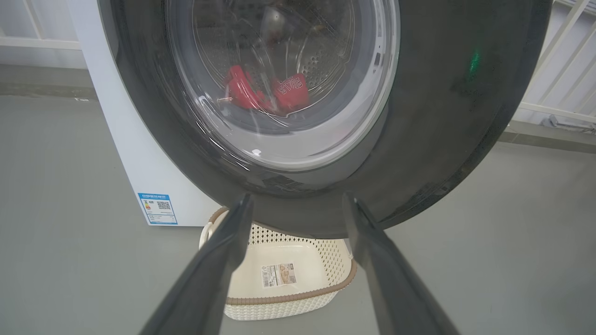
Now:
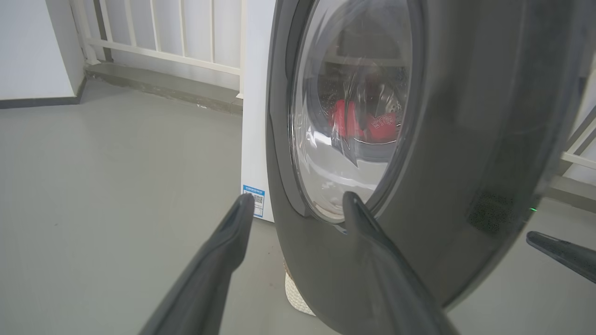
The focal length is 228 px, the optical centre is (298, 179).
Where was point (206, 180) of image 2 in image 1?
[97, 194]
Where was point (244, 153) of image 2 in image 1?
[123, 154]
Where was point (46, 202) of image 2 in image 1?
out of view
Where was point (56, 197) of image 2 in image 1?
out of view
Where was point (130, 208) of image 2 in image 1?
out of view
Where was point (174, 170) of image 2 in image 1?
[49, 191]
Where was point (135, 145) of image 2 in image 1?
out of view
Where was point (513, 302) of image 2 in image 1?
[444, 240]
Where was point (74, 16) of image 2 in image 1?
out of view
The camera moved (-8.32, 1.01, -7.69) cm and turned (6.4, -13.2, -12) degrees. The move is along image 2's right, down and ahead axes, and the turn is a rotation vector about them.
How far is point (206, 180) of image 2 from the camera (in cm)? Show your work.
In image 1: (97, 194)
Lens distortion: too large to triangulate
Depth: about 79.0 cm
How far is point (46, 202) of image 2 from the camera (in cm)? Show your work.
In image 1: out of view, so can't triangulate
Depth: about 57.8 cm
